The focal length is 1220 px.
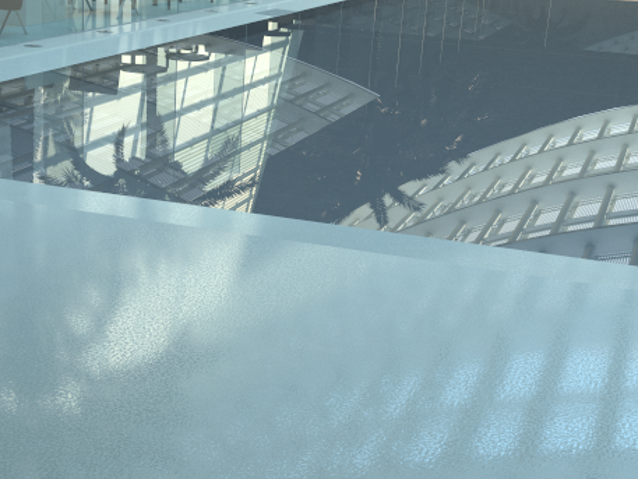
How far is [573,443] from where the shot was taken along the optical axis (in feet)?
13.0

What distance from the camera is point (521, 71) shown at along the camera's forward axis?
13379mm

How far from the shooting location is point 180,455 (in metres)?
3.64

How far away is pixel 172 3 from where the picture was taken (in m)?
16.6

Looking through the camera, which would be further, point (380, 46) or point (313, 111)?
point (380, 46)

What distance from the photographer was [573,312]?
208 inches

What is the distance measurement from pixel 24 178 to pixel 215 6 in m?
11.3

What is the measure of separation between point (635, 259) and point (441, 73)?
22.2ft

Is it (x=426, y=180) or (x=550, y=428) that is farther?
(x=426, y=180)

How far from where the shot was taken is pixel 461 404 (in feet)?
13.8

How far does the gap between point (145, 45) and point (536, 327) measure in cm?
936

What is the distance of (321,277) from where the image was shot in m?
5.53

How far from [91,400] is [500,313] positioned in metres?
1.96

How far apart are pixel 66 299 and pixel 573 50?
11753mm

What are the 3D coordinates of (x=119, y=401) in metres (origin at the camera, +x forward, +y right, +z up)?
(4.01, -0.67, -0.54)

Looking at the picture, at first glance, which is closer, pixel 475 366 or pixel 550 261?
pixel 475 366

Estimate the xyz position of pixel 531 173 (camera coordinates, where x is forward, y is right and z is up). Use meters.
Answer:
(8.26, 1.40, 0.42)

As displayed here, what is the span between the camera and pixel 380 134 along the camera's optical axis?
9301 millimetres

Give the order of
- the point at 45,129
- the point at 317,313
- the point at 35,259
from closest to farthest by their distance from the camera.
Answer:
the point at 317,313 → the point at 35,259 → the point at 45,129

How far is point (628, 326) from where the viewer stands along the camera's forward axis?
16.9 ft

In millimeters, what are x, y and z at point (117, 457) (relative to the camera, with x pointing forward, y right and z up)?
(3600, -606, -656)

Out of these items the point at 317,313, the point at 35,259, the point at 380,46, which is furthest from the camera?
the point at 380,46

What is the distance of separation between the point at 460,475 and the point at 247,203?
11.6 feet
